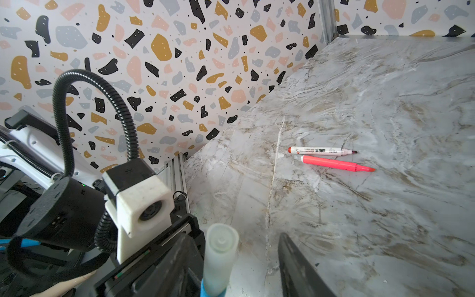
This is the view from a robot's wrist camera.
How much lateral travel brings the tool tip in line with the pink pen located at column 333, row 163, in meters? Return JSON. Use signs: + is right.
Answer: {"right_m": 0.195}
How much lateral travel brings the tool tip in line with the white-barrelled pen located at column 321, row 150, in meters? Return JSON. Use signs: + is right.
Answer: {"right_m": 0.185}
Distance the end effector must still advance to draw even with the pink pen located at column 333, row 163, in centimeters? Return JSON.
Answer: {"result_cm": 20.6}
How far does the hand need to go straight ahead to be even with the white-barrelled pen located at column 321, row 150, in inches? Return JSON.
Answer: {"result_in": 9.5}
